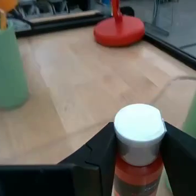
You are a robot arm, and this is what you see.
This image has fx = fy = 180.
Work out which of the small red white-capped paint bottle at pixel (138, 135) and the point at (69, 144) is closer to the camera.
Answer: the small red white-capped paint bottle at pixel (138, 135)
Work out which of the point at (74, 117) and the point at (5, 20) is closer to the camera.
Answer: the point at (5, 20)
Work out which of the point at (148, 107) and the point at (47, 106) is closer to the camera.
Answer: the point at (148, 107)
